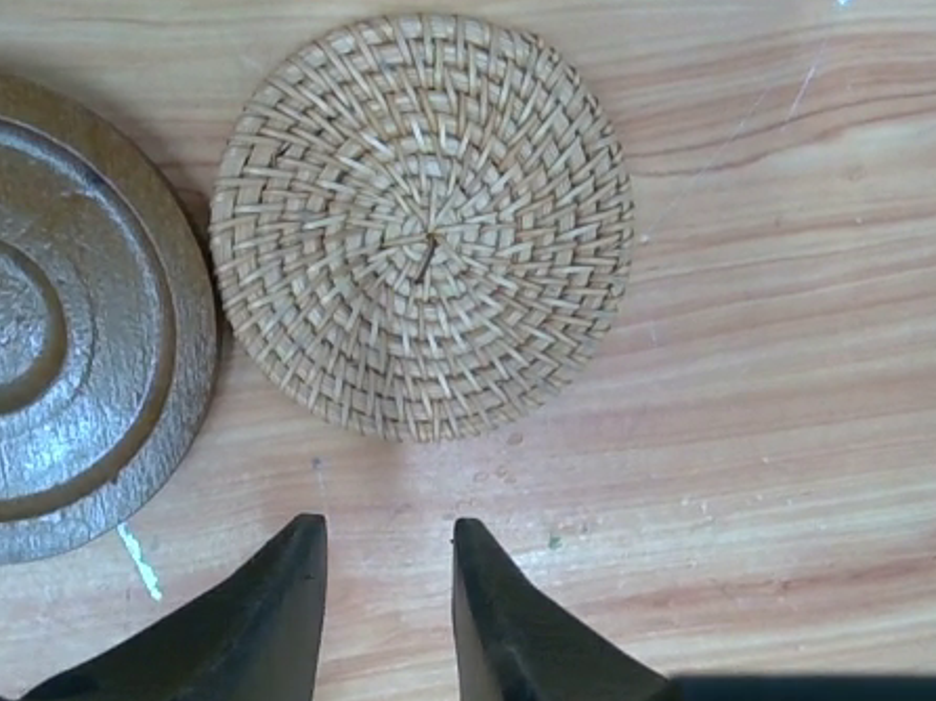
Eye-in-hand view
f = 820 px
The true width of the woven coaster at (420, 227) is 9.8cm.
